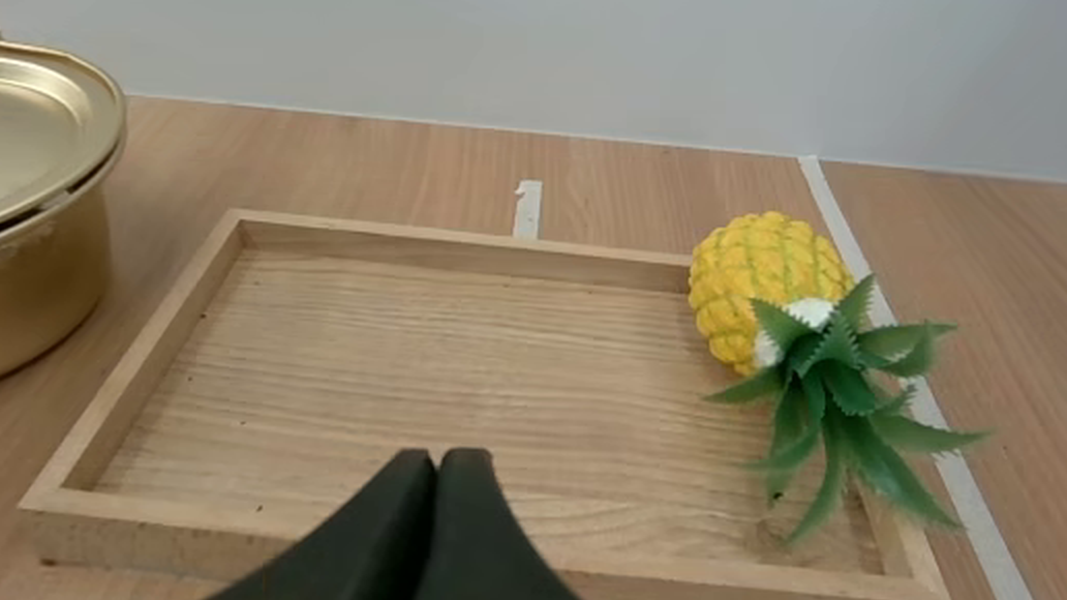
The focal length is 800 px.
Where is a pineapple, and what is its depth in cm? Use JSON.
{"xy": [757, 282], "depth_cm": 27.5}
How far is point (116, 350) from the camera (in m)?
0.307
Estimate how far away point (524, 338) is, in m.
0.319
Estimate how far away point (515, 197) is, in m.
0.421
